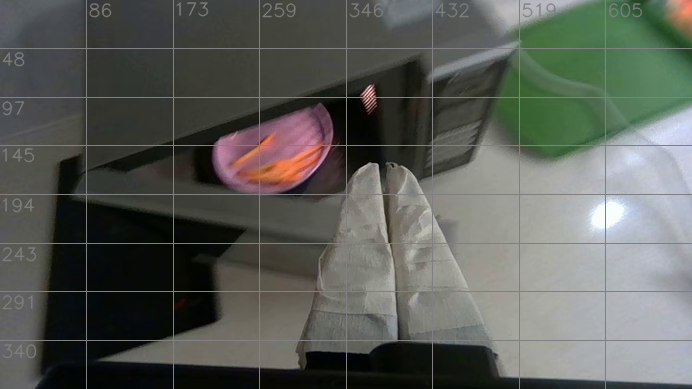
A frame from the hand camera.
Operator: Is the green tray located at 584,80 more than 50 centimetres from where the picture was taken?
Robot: yes
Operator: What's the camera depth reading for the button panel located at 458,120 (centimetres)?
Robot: 43.7 centimetres
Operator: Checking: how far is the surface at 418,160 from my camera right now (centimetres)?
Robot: 50.4 centimetres
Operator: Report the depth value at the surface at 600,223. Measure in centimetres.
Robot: 54.3 centimetres
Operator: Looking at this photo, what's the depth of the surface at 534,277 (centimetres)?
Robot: 52.7 centimetres
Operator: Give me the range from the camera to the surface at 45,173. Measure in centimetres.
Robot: 72.0 centimetres
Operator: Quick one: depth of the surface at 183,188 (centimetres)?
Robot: 35.3 centimetres
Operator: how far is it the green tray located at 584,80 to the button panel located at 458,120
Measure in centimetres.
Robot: 38.6 centimetres
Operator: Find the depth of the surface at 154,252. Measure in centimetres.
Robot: 60.8 centimetres
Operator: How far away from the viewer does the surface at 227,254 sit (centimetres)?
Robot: 55.7 centimetres
